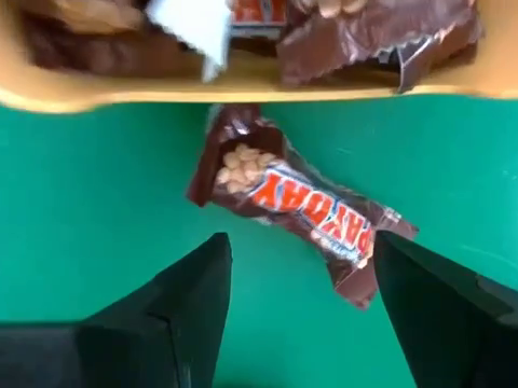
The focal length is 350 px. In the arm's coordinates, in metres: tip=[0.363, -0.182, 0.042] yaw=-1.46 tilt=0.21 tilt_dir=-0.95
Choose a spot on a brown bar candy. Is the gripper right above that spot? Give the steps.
Brown bar candy: pixel (295, 210)
Spot straight below the gripper: (285, 230)
Gap right in the picture ≈ 0.004 m
Gap up in the picture ≈ 0.008 m
Picture right, in the arm's axes = (cos(yaw), sin(yaw)) = (cos(-1.46), sin(-1.46)) = (0.111, -0.994)
Picture up, in the arm's axes = (-sin(yaw), cos(yaw)) = (0.994, 0.111)
Move = gap right × picture right + gap up × picture up = 0.004 × (0.111, -0.994) + 0.008 × (0.994, 0.111) = (0.008, -0.003) m
Goal = tip + move = (0.363, -0.182) + (0.008, -0.003) = (0.371, -0.185) m
Distance to move = √(0.008² + (-0.003)²) = 0.009 m
Lined up (within 0.02 m)? 0.009 < 0.02, so yes
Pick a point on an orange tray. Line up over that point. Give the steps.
Orange tray: pixel (247, 95)
Spot straight below the gripper: (285, 230)
Gap right in the picture ≈ -0.015 m
Gap up in the picture ≈ 0.047 m
Picture right, in the arm's axes = (cos(yaw), sin(yaw)) = (cos(-1.46), sin(-1.46)) = (0.111, -0.994)
Picture up, in the arm's axes = (-sin(yaw), cos(yaw)) = (0.994, 0.111)
Move = gap right × picture right + gap up × picture up = -0.015 × (0.111, -0.994) + 0.047 × (0.994, 0.111) = (0.045, 0.020) m
Goal = tip + move = (0.363, -0.182) + (0.045, 0.020) = (0.408, -0.162) m
Distance to move = √(0.045² + 0.020²) = 0.049 m
Lined up to begin with (within 0.02 m)? 0.049 ≥ 0.02, so no
